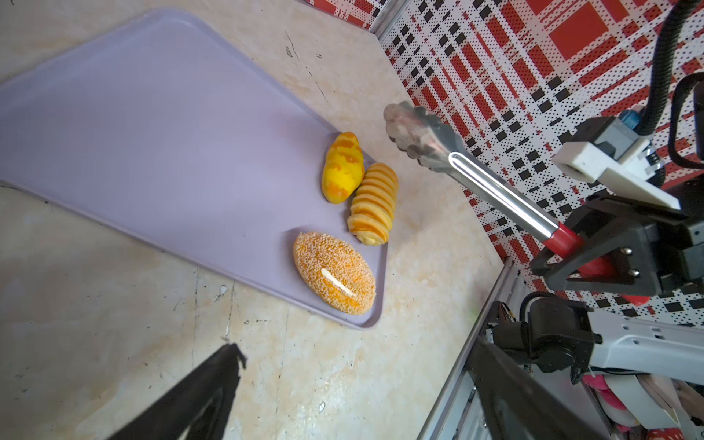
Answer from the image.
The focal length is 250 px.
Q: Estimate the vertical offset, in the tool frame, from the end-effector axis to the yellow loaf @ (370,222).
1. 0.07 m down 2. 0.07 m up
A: 1
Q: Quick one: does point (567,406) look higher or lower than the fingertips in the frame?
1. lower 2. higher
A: 1
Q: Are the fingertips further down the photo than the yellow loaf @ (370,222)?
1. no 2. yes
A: 2
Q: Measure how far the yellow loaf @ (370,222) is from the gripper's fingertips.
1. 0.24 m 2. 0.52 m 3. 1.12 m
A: 1
